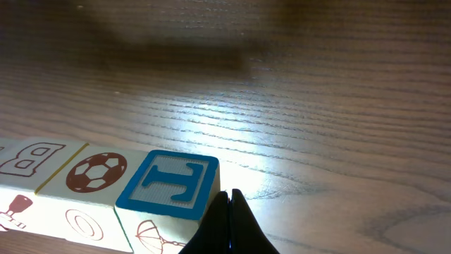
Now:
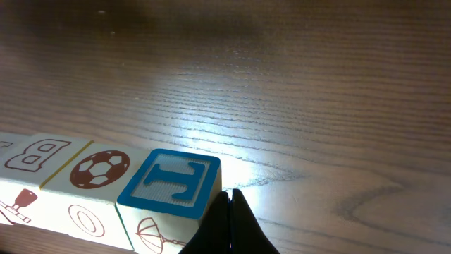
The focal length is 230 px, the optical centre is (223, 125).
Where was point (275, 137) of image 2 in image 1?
[290, 143]
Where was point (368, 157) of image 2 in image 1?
[411, 170]
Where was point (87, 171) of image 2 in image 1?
on the gripper
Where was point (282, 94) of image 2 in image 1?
[302, 88]
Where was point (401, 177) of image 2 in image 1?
out of view
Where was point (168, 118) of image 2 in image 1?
[157, 118]
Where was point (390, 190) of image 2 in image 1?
[437, 209]
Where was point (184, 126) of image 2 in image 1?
[178, 127]
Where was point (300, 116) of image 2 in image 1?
[325, 116]
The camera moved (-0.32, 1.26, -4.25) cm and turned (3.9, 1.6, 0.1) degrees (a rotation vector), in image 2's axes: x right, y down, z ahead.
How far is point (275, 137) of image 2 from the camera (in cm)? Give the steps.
In image 1: (290, 143)
Lens distortion: small
Without the rotation = (290, 143) rotated by (-3.9, -1.6, -0.1) degrees = (284, 159)
Shift in y = 159 - 137 = 22 px
Pixels from centre = 159 - 125 = 34 px
Depth = (focal length * move down - pixels from centre * move ahead) / shift = (230 * 1.26 - 34 * (-4.25)) / 22 = (289.8 - (-144.5)) / 22 = 434.3 / 22 = 19.7 cm
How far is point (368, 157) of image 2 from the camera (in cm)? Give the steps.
In image 1: (411, 170)
Lens distortion: small
Without the rotation = (411, 170) rotated by (-3.9, -1.6, -0.1) degrees = (403, 185)
Shift in x = 403 - 368 = 35 px
Pixels from centre = 403 - 223 = 180 px
Depth = (focal length * move right - pixels from centre * move ahead) / shift = (230 * (-0.32) - 180 * (-4.25)) / 35 = (-73.6 - (-765)) / 35 = 691.4 / 35 = 19.8 cm
